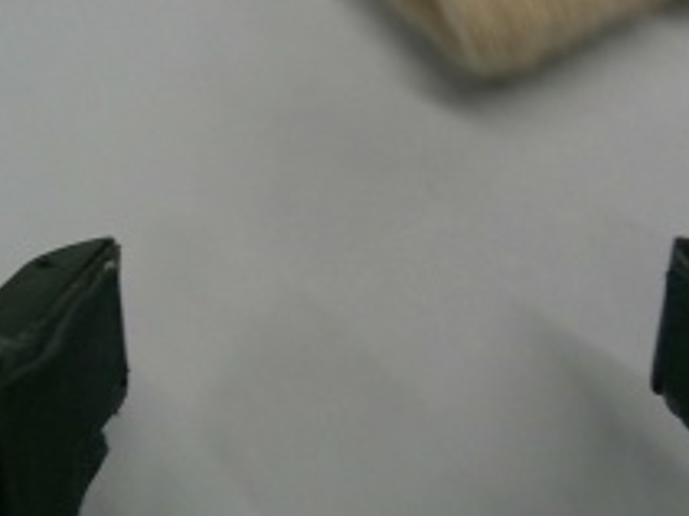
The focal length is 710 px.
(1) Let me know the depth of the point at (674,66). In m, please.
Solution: 0.150
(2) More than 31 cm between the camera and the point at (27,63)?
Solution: no
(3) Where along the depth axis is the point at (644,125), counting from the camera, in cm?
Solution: 14.3
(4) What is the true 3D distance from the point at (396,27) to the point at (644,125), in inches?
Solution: 2.2
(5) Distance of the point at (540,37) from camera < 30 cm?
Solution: yes
